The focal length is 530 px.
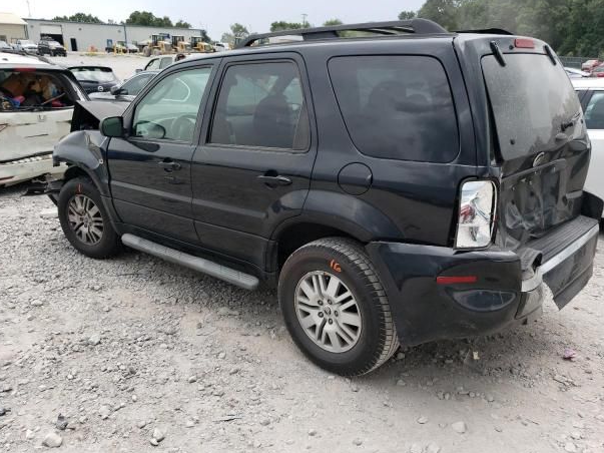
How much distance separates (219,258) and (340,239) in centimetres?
110

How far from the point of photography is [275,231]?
3.18 meters

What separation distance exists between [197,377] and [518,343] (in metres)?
2.06

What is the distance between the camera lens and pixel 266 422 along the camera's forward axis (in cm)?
274

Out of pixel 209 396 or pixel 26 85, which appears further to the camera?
pixel 26 85

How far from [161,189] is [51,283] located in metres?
1.37

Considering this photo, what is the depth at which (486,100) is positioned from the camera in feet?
8.05

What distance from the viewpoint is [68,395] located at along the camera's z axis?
296cm

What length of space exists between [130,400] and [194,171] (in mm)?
1506

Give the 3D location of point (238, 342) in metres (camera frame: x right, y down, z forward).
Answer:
(-0.42, 0.77, 3.50)

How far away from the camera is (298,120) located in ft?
10.0

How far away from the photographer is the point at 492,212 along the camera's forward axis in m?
2.49

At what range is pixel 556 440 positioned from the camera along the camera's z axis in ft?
8.38

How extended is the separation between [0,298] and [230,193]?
7.16 ft

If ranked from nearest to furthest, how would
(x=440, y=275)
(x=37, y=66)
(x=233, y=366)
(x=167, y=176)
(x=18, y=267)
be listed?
1. (x=440, y=275)
2. (x=233, y=366)
3. (x=167, y=176)
4. (x=18, y=267)
5. (x=37, y=66)

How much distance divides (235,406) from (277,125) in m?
1.63

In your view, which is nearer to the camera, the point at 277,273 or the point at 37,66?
the point at 277,273

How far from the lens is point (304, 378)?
310 cm

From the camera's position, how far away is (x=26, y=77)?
753 centimetres

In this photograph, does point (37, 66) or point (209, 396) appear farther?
point (37, 66)

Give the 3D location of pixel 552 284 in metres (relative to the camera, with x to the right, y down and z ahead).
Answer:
(1.33, 0.31, 2.78)

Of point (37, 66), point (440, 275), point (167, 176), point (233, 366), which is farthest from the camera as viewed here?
point (37, 66)

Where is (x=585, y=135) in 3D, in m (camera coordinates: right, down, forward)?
(1.83, -0.58, 3.37)
